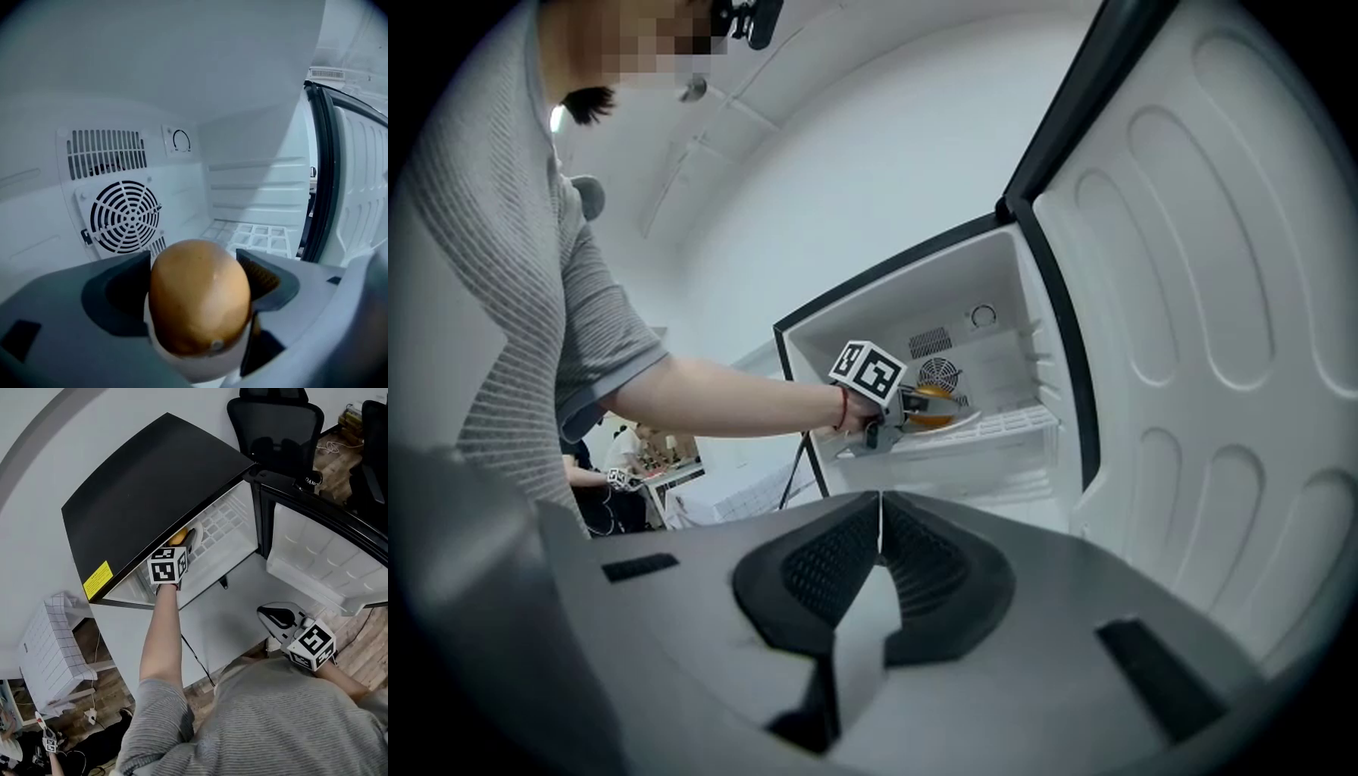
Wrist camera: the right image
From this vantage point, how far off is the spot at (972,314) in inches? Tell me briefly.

The spot at (972,314) sits about 17.1 inches away.

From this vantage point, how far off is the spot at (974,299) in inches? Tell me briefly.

It's 16.5 inches away.

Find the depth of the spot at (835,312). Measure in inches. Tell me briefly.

Approximately 13.6 inches.

